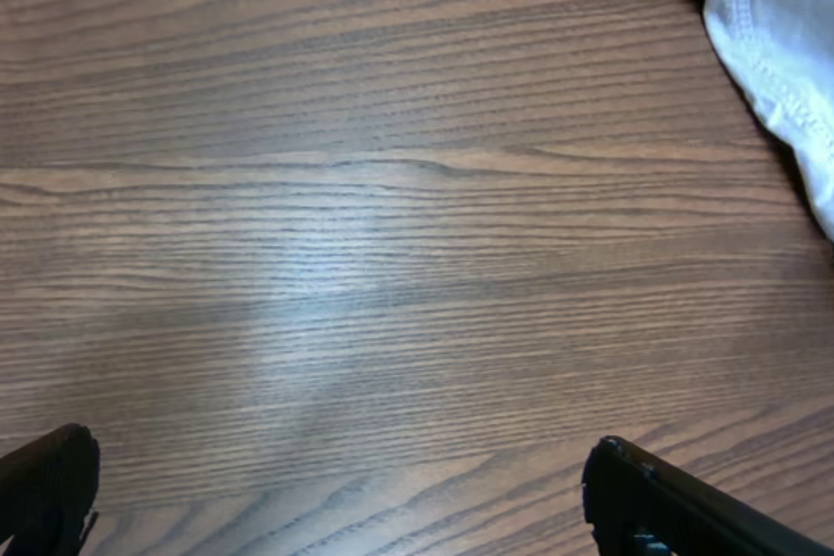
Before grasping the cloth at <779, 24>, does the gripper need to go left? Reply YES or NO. NO
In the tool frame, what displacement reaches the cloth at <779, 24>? right: 28.2 centimetres, up: 7.0 centimetres, forward: 30.0 centimetres
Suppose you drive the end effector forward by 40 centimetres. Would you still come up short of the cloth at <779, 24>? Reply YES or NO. NO
